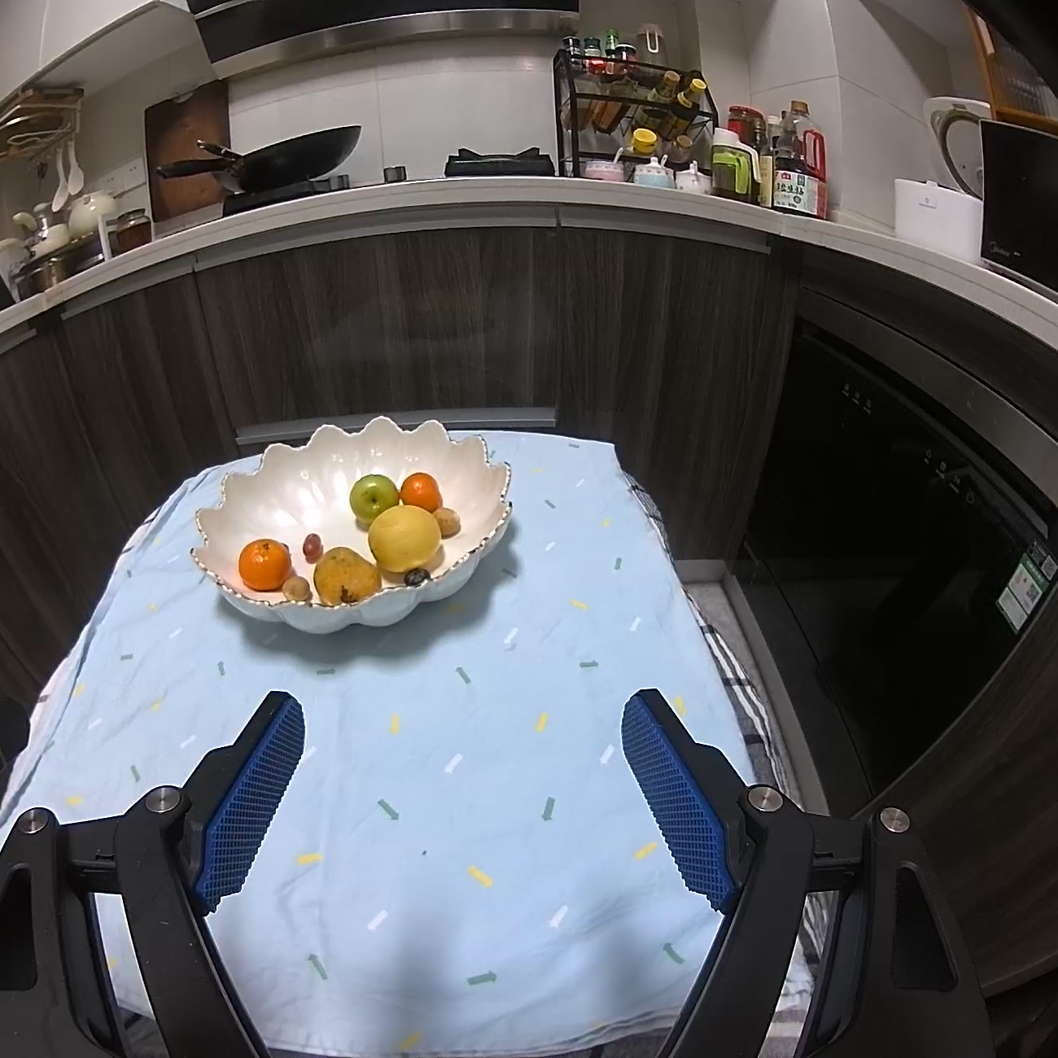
Prompt: Sliding the small orange located at (262, 563) straight sideways out of the frame, which way is the shorter trip, left or right?
A: right
B: left
Response: B

Prompt: A hand reaching in from which edge of the photo is less likely to knock the small orange located at (262, 563), left or right?
A: right
B: left
Response: A

